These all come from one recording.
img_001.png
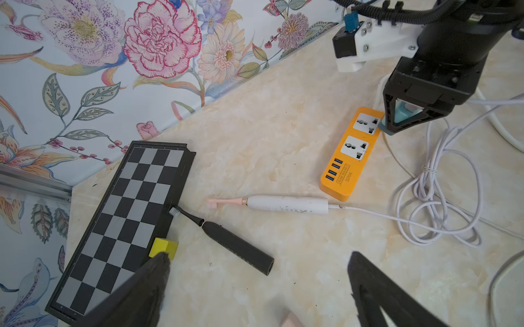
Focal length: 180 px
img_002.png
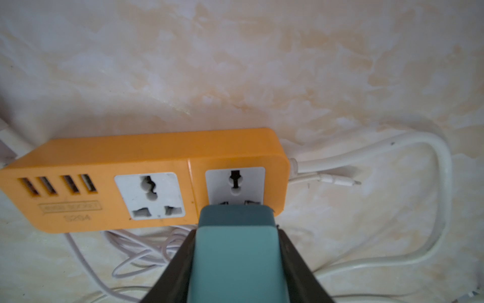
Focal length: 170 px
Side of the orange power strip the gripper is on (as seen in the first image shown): left
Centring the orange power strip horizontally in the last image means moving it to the right.
